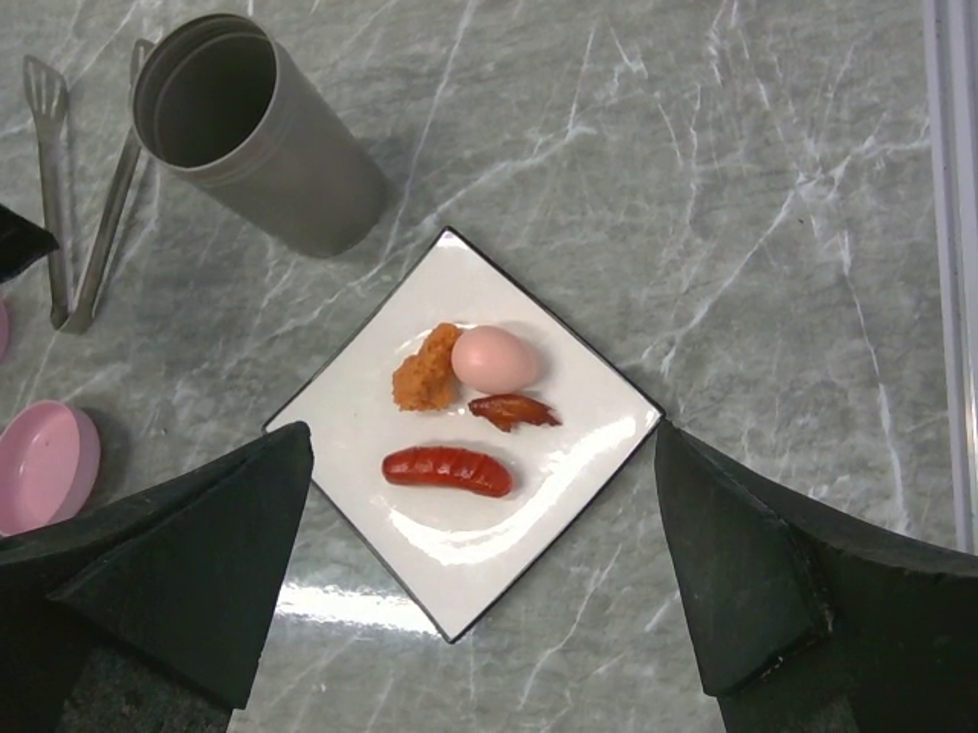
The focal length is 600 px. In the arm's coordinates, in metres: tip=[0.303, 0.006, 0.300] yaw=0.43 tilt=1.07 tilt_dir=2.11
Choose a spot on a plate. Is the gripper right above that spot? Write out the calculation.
Plate: at (456, 548)
Spot straight below the gripper: (581, 463)
Error right in the picture ≈ -0.089 m
Error up in the picture ≈ -0.059 m
Picture right, in the arm's axes = (cos(yaw), sin(yaw)) = (cos(0.43), sin(0.43)) = (0.909, 0.417)
Picture up, in the arm's axes = (-sin(yaw), cos(yaw)) = (-0.417, 0.909)
Move = error right · picture right + error up · picture up = -0.089 · (0.909, 0.417) + (-0.059) · (-0.417, 0.909) = (-0.056, -0.091) m
Target = tip + move = (0.303, 0.006) + (-0.056, -0.091) = (0.247, -0.085) m
Length of the move = √((-0.056)² + (-0.091)²) = 0.107 m
Lined up (within 0.02 m)? 0.107 ≥ 0.02, so no
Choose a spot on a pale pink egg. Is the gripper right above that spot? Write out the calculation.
Pale pink egg: at (494, 362)
Spot straight below the gripper: (581, 463)
Error right in the picture ≈ -0.054 m
Error up in the picture ≈ 0.067 m
Picture right, in the arm's axes = (cos(yaw), sin(yaw)) = (cos(0.43), sin(0.43)) = (0.909, 0.417)
Picture up, in the arm's axes = (-sin(yaw), cos(yaw)) = (-0.417, 0.909)
Move = error right · picture right + error up · picture up = -0.054 · (0.909, 0.417) + 0.067 · (-0.417, 0.909) = (-0.077, 0.038) m
Target = tip + move = (0.303, 0.006) + (-0.077, 0.038) = (0.226, 0.044) m
Length of the move = √((-0.077)² + 0.038²) = 0.086 m
Lined up (within 0.02 m)? 0.086 ≥ 0.02, so no
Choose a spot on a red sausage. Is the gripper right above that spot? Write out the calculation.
Red sausage: at (433, 464)
Spot straight below the gripper: (581, 463)
Error right in the picture ≈ -0.101 m
Error up in the picture ≈ -0.001 m
Picture right, in the arm's axes = (cos(yaw), sin(yaw)) = (cos(0.43), sin(0.43)) = (0.909, 0.417)
Picture up, in the arm's axes = (-sin(yaw), cos(yaw)) = (-0.417, 0.909)
Move = error right · picture right + error up · picture up = -0.101 · (0.909, 0.417) + (-0.001) · (-0.417, 0.909) = (-0.091, -0.043) m
Target = tip + move = (0.303, 0.006) + (-0.091, -0.043) = (0.212, -0.037) m
Length of the move = √((-0.091)² + (-0.043)²) = 0.101 m
Lined up (within 0.02 m)? 0.101 ≥ 0.02, so no
